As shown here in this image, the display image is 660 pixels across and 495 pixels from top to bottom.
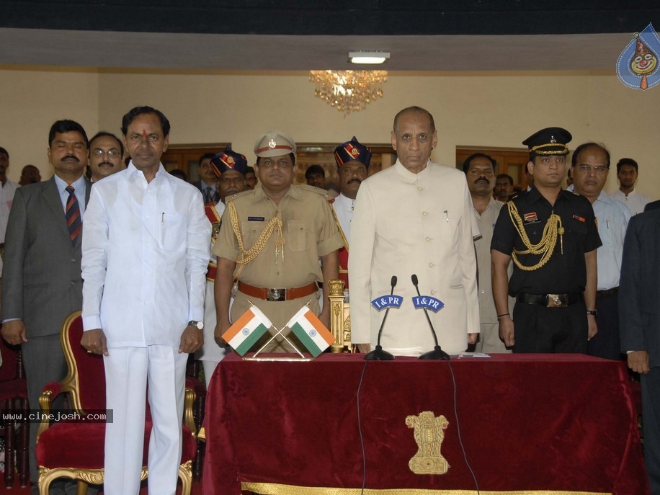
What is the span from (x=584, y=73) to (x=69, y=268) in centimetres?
919

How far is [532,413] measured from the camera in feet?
10.7

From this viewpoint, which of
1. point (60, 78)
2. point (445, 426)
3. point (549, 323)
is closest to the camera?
point (445, 426)

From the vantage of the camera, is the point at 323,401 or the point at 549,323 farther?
the point at 549,323

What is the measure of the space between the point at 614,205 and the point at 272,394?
10.2 ft

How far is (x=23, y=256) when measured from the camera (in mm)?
4334

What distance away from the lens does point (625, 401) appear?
328cm

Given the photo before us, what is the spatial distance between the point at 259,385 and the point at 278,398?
0.32 feet

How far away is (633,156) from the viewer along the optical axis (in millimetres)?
11351

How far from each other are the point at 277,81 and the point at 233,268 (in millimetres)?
7586

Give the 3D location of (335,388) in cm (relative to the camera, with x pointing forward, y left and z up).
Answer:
(329, -2, -59)

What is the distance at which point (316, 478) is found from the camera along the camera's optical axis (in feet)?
10.8

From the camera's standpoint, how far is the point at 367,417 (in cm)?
328

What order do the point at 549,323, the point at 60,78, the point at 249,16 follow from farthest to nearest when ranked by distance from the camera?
1. the point at 60,78
2. the point at 249,16
3. the point at 549,323

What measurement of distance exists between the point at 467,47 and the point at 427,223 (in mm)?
3199

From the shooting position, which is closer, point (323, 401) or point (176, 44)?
point (323, 401)

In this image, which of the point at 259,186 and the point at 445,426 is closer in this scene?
the point at 445,426

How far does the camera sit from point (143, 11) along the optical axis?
5.88 metres

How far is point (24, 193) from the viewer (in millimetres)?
4404

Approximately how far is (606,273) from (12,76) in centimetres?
891

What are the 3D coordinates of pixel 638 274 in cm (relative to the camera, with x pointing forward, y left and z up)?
(428, -169, -15)

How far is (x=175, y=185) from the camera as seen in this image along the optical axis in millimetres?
3703

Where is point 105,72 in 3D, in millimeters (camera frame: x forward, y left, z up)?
(11518, 3301, 2575)
